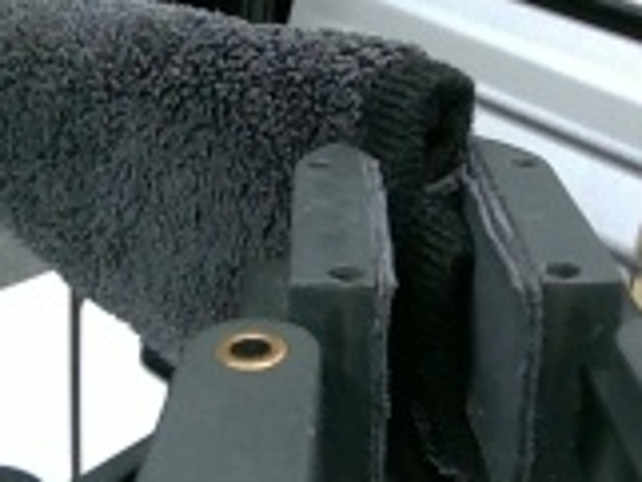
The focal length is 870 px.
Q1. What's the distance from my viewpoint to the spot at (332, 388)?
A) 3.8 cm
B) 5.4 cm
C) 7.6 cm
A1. C) 7.6 cm

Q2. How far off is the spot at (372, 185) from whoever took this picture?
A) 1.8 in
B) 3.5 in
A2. B) 3.5 in

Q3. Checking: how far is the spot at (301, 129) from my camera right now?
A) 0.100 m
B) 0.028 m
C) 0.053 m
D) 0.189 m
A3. A) 0.100 m

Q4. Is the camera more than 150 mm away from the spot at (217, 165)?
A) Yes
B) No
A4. B) No

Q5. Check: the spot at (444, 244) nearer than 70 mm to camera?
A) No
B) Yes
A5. A) No

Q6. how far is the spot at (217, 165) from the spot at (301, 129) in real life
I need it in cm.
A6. 1.9 cm

